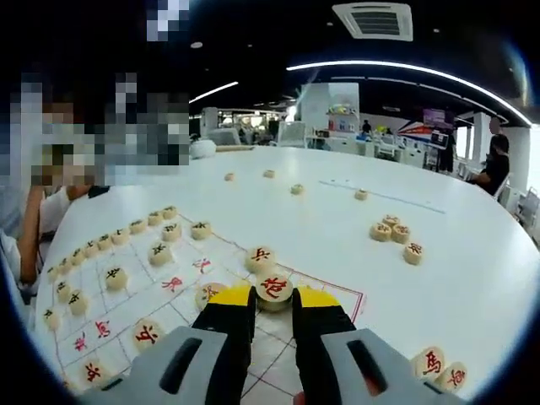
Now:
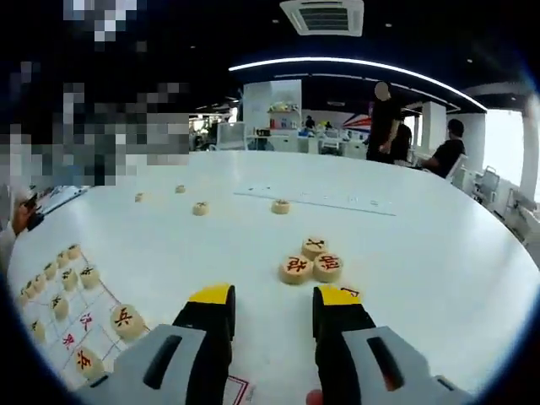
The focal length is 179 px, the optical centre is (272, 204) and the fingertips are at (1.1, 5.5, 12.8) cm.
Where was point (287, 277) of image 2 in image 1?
[378, 234]
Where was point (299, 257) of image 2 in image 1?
[383, 224]
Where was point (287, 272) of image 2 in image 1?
[378, 231]
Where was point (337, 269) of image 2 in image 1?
[406, 234]
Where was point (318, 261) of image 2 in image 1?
[395, 228]
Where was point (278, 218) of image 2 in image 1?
[359, 203]
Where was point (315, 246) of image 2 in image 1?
[391, 220]
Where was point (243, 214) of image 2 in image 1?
[333, 197]
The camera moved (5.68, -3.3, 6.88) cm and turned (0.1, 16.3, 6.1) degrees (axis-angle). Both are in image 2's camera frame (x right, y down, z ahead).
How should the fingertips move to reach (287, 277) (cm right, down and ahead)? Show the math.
In image 1: (378, 234)
Lens distortion: large, but it mostly cancels out here
With the camera's turn undone = (378, 234) rotated by (-0.1, -16.3, -6.1) degrees = (320, 223)
Shift in y = 223 - 277 = -54 px
Pixels from centre = 223 - 204 = 19 px
Depth = (focal length * move down - pixels from centre * move ahead) / shift = (179 * (-3.3) - 19 * 6.88) / (-54) = (-590.7 - 130.72) / (-54) = -721.42 / (-54) = 13.4 cm
Right of the camera: about 1.2 cm
Down from the camera: about 5.8 cm
From the fingertips = (right, down, depth) - fingertips = (1.2, 5.8, 13.4) - (1.1, 5.5, 12.8) = (0.1, 0.3, 0.6) cm
Between the fingers? maybe
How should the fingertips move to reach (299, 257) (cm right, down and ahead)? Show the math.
In image 1: (383, 224)
Lens distortion: large, but it mostly cancels out here
With the camera's turn undone = (383, 224) rotated by (-0.1, -16.3, -6.1) degrees = (323, 214)
Shift in y = 214 - 257 = -43 px
Pixels from centre = 214 - 204 = 10 px
Depth = (focal length * move down - pixels from centre * move ahead) / shift = (179 * (-3.3) - 10 * 6.88) / (-43) = (-590.7 - 68.8) / (-43) = -659.5 / (-43) = 15.3 cm
Right of the camera: about 2.4 cm
Down from the camera: about 4.7 cm
From the fingertips = (right, down, depth) - fingertips = (2.4, 4.7, 15.3) - (1.1, 5.5, 12.8) = (1.3, -0.8, 2.5) cm
Between the fingers? no
